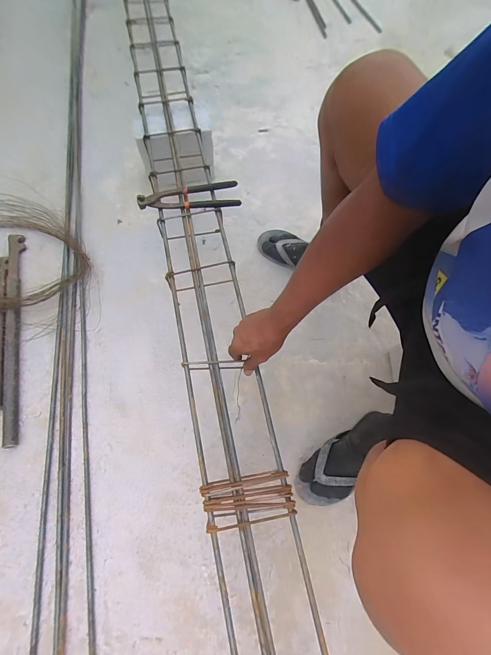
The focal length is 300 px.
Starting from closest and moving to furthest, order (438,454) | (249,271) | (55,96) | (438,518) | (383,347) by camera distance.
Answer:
(438,518) → (438,454) → (383,347) → (249,271) → (55,96)

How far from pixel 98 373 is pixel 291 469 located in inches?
19.17

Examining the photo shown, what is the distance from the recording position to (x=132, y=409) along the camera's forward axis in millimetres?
669

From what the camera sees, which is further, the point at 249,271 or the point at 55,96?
the point at 55,96

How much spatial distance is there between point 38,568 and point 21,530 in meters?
0.08

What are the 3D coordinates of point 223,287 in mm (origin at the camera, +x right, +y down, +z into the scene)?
(-56, -102, 755)

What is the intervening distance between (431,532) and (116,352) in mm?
674

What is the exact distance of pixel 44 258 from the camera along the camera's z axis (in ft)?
2.66

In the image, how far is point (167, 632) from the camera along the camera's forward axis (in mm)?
539

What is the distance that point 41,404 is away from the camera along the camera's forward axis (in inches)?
26.43

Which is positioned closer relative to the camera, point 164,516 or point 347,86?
point 347,86

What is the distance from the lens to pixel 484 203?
0.21 metres

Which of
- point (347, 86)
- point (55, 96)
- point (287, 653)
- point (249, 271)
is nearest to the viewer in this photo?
point (347, 86)

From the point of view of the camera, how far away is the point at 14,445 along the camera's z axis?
0.63 m

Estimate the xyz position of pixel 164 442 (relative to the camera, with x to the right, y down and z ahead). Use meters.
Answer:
(-0.178, 0.253, 0.653)

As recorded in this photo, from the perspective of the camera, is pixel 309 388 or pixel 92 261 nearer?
pixel 309 388

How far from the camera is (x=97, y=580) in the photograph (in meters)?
0.56

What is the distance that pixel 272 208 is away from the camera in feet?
3.00

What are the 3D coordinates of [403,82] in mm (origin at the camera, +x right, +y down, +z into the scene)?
(205, -318, 384)

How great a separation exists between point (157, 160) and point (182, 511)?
0.84 metres

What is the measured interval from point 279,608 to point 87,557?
0.38m

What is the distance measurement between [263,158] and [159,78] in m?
0.37

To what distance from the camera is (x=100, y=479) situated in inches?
24.47
